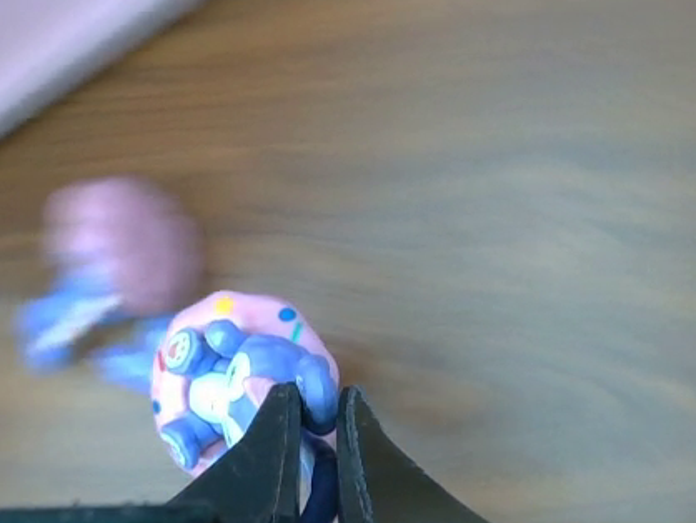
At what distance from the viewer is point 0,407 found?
1.032 feet

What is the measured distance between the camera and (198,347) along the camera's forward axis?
0.18 meters

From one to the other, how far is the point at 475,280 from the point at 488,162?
0.05 m

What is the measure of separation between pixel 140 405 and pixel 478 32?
0.22 m

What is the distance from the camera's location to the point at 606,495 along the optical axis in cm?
25.6

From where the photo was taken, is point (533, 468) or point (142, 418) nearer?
point (533, 468)

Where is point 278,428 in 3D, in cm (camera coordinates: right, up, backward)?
(-1.2, -2.8, -10.7)

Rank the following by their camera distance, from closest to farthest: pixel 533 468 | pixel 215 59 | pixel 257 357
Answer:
pixel 257 357, pixel 533 468, pixel 215 59

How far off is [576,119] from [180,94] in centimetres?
17.7

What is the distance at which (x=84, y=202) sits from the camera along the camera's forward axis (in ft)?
0.82

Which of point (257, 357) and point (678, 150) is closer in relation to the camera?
point (257, 357)

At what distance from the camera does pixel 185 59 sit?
1.025ft

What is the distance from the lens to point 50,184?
32.1cm

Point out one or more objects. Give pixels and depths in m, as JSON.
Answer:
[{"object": "round pink-and-blue toy", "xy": [232, 380], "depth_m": 0.168}]

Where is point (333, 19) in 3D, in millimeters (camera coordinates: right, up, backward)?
(-7, 107, -300)

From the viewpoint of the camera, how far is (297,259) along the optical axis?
0.956ft

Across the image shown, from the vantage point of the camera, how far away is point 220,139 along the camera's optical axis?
30.5 cm

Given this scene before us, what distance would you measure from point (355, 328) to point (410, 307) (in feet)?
0.08
